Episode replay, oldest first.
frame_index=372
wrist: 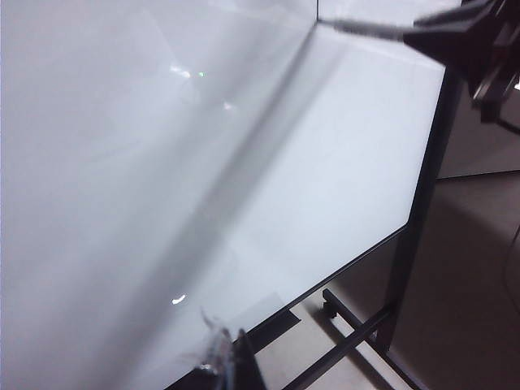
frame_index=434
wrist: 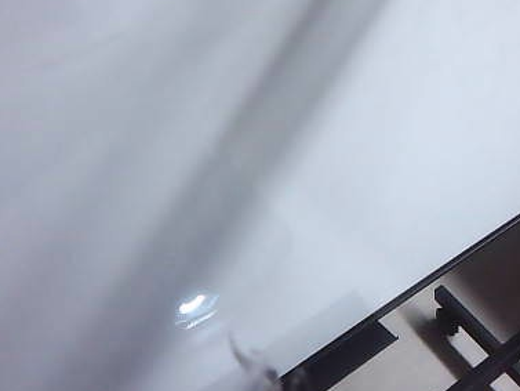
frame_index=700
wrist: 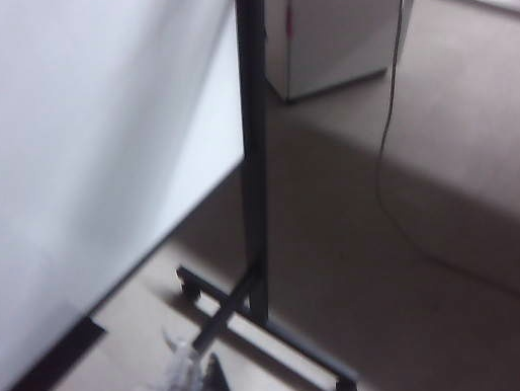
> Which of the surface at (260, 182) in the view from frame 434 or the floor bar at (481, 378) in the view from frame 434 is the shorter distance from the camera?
surface at (260, 182) in the view from frame 434
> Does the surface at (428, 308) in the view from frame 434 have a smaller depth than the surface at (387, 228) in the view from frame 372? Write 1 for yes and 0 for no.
0
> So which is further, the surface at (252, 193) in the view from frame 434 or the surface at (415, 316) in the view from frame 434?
surface at (415, 316) in the view from frame 434
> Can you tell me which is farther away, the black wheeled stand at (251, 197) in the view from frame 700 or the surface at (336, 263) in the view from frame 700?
surface at (336, 263) in the view from frame 700
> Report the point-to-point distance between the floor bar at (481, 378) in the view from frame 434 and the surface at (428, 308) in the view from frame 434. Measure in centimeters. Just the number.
46.2
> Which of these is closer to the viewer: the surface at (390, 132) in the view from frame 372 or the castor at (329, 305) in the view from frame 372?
surface at (390, 132) in the view from frame 372
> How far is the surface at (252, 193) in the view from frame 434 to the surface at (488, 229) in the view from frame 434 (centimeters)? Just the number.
34.7
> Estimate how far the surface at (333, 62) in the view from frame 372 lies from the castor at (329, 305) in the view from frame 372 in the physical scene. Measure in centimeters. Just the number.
107.4
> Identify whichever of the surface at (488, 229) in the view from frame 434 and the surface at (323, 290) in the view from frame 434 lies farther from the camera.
surface at (488, 229) in the view from frame 434
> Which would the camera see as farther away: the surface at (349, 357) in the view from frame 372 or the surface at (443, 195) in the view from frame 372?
surface at (443, 195) in the view from frame 372
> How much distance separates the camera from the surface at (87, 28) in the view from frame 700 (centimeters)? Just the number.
36.0
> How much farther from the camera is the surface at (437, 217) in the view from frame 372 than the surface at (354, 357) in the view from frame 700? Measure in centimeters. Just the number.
51.5
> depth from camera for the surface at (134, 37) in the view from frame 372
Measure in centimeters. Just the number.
27.7
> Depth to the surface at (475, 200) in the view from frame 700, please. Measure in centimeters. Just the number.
149.7
